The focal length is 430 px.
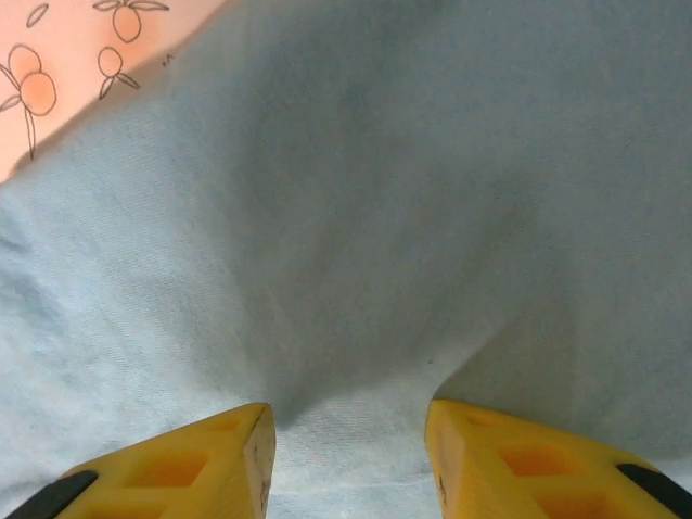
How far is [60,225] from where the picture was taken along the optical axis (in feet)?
0.351

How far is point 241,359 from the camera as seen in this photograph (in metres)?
0.104

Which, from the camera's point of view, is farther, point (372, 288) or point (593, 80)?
point (372, 288)

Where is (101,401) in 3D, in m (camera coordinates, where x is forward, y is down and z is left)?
(0.125, 0.042, 0.072)

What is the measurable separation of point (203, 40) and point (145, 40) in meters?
0.013

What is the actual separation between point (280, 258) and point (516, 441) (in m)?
0.057

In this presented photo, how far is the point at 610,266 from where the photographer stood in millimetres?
73

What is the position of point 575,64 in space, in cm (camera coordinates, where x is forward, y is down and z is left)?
(6.5, -3.0, -3.6)

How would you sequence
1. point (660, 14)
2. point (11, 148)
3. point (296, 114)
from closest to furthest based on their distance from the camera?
point (660, 14) < point (296, 114) < point (11, 148)

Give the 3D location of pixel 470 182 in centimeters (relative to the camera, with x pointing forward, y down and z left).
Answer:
(7.5, -1.4, -2.2)

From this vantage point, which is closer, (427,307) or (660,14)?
(660,14)

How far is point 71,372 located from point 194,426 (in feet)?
0.229

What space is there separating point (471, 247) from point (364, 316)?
0.087ft

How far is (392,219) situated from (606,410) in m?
0.056

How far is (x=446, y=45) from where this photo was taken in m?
0.069

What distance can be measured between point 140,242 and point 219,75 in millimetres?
44

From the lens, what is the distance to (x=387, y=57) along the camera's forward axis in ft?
0.238

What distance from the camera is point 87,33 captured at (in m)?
0.088

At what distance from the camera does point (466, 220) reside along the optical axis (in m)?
0.077

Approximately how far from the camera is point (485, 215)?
0.250 feet

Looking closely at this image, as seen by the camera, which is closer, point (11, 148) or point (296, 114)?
point (296, 114)

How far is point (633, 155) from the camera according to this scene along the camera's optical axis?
0.218ft

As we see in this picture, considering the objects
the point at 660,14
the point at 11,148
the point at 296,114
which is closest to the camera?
the point at 660,14
